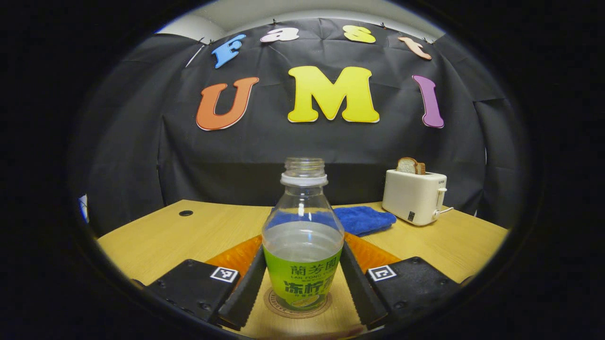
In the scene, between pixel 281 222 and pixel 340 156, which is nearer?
pixel 281 222

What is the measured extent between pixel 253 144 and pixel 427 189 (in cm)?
55.8

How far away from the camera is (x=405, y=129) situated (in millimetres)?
461

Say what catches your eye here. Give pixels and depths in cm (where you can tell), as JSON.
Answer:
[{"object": "round coaster", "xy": [274, 307]}, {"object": "blue cloth", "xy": [364, 219], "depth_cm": 32.5}, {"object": "white toaster", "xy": [413, 196], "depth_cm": 32.4}, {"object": "clear water bottle", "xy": [302, 245]}, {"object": "wooden table", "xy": [155, 241]}]

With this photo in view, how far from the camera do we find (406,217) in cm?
33.7

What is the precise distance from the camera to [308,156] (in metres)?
0.511

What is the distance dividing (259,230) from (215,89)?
2.257ft

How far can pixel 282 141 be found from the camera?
0.497 meters

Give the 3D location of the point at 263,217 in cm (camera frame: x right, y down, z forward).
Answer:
(-11.3, 15.3, 41.6)

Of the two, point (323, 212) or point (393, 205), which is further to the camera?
point (393, 205)

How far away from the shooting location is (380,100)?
18.59 inches

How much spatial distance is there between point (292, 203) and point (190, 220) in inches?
16.69

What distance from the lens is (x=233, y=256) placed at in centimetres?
8.6

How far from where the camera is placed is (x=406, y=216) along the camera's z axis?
33.9 cm

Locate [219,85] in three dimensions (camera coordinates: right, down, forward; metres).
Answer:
(-0.387, -0.458, 0.511)

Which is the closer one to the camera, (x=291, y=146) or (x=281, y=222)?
(x=281, y=222)

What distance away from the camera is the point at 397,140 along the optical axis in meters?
0.470

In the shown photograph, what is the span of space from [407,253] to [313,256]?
25.7cm
